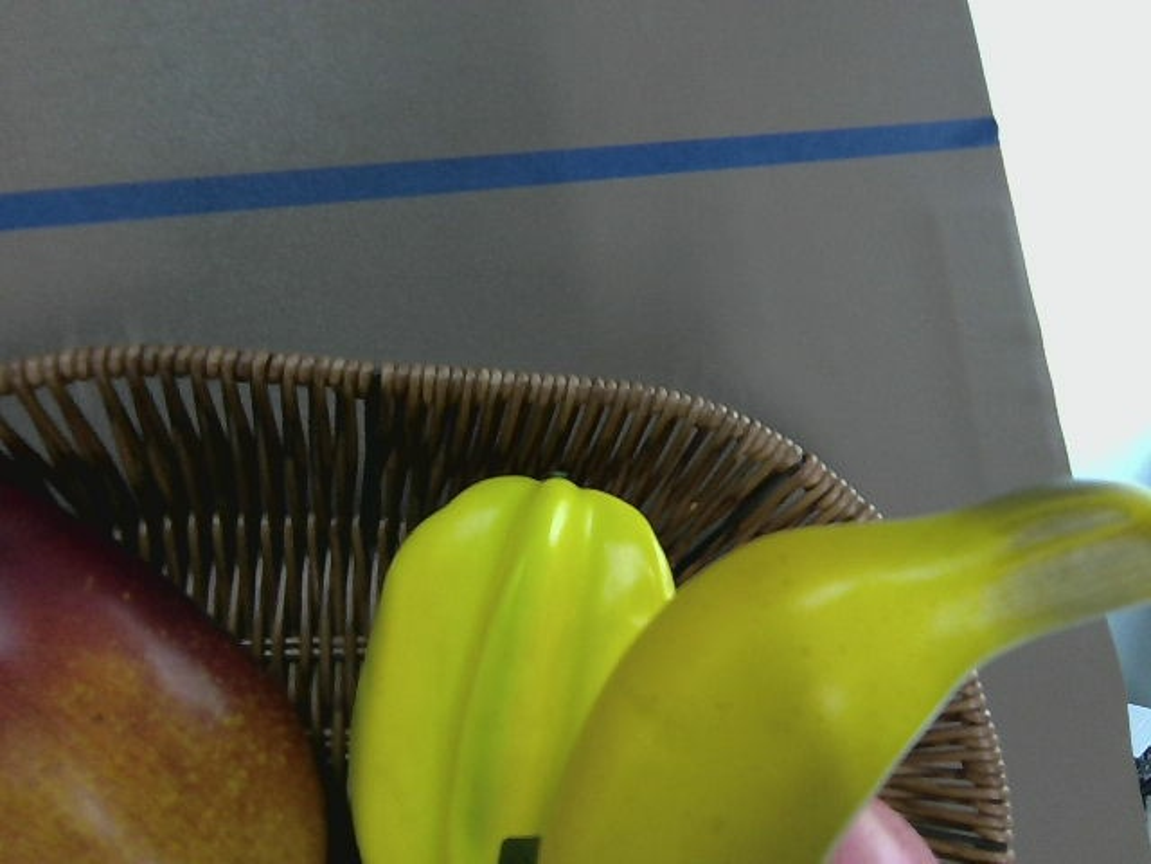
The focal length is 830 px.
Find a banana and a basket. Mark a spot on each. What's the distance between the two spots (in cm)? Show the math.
Banana: at (794, 670), depth ≈ 14.1 cm
Basket: at (270, 477), depth ≈ 20.7 cm
Gap in the image plane ≈ 11.7 cm
Depth gap = 20.7 - 14.1 = 6.6 cm
Straight-line distance = √(gap in the image plane² + depth gap²) = √(11.7² + 6.6²) = 13.4 cm
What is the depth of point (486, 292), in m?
0.24
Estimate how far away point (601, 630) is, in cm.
16.2
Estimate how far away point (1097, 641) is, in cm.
27.5
